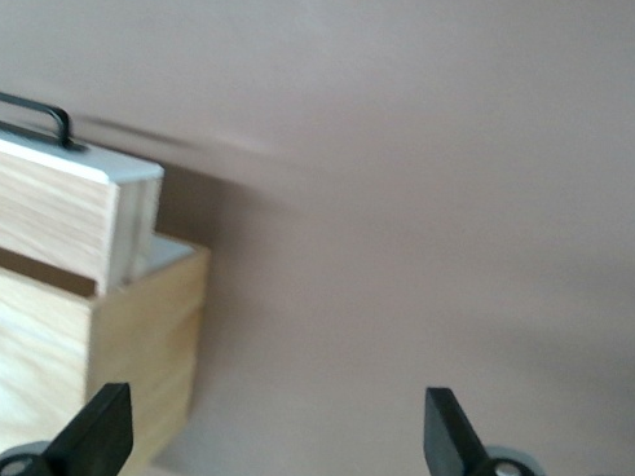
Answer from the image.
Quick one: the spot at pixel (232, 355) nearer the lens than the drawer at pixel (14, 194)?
no
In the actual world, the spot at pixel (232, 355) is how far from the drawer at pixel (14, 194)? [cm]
31.2cm
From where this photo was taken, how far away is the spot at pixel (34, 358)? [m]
0.453m
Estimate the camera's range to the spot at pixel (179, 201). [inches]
24.1in
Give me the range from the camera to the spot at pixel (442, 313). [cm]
54.4cm
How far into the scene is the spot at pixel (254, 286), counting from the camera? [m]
0.608m
